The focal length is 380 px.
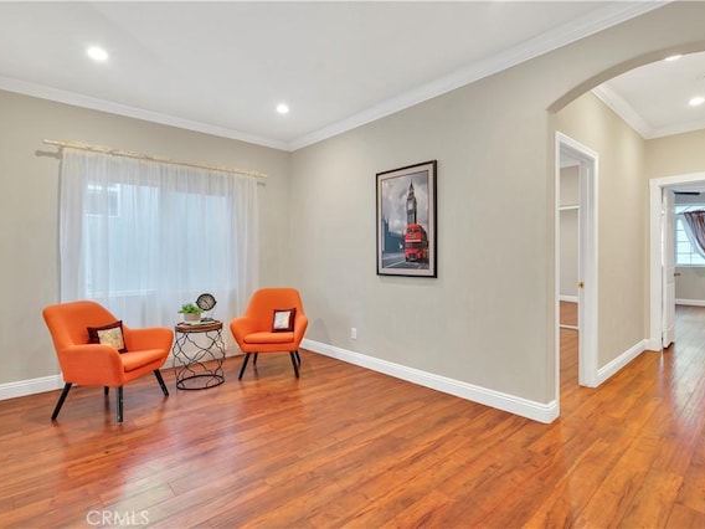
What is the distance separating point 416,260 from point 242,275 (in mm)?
2335

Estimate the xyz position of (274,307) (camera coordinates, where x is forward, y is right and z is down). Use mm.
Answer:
(4463, -898, 501)

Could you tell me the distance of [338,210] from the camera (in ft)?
15.3

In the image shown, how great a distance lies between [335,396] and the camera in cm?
343

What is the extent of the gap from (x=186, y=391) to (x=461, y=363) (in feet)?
8.38

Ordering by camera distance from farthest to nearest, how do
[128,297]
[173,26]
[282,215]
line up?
[282,215] > [128,297] > [173,26]

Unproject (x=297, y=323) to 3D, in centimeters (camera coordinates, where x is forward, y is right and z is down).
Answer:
(413, -59, 64)

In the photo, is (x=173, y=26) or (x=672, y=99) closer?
(x=173, y=26)

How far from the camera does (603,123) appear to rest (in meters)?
3.68

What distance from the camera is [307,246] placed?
5.14 m

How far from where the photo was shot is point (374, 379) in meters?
3.90

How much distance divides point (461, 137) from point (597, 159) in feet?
4.54

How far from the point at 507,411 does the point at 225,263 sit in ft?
11.6

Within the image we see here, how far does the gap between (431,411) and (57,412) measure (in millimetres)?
2936

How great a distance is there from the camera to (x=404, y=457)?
2374 millimetres

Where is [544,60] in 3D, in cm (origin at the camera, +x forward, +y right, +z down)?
(271, 141, -149)

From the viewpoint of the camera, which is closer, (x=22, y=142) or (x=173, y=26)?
(x=173, y=26)

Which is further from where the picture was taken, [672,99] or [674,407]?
[672,99]

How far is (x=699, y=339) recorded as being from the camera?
17.4 feet

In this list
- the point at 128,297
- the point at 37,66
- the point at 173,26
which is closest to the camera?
the point at 173,26

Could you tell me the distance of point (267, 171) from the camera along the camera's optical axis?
5.20 m

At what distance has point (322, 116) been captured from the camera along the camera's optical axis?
4.31 meters

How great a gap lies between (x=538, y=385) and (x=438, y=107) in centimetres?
252
